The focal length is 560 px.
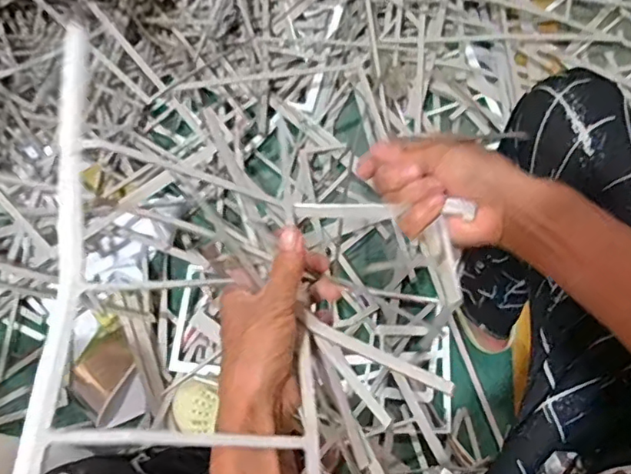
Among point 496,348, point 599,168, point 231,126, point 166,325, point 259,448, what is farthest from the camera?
point 231,126

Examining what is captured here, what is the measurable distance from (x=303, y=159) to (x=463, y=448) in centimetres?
52.4

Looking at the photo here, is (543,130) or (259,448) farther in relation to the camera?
(543,130)

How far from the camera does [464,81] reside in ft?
3.216

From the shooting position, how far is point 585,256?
352 mm

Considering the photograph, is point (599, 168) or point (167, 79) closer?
point (599, 168)

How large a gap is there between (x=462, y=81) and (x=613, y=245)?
688mm

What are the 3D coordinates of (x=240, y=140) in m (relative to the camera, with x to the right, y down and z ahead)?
(-0.116, -0.151, 0.992)

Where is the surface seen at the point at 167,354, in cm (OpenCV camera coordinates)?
(-21.7, 18.1, 87.6)

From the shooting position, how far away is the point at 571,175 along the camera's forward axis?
1.428ft

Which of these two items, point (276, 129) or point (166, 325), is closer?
point (166, 325)

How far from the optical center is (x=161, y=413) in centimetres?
84.2

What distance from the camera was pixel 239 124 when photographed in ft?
3.251

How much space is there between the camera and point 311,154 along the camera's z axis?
96.9 centimetres

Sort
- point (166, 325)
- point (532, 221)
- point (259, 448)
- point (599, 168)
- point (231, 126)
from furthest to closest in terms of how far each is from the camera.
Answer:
point (231, 126) > point (166, 325) > point (599, 168) > point (532, 221) > point (259, 448)

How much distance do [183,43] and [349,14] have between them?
0.286 metres

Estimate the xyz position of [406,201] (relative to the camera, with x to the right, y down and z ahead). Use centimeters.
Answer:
(6.5, -2.4, 39.9)

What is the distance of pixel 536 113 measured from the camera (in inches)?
18.11

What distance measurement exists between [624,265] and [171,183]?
0.789m

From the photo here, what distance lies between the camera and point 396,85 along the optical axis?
0.984 m

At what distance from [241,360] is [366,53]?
2.589 feet

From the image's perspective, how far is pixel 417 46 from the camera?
0.994 m

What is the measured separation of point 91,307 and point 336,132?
47.0 centimetres
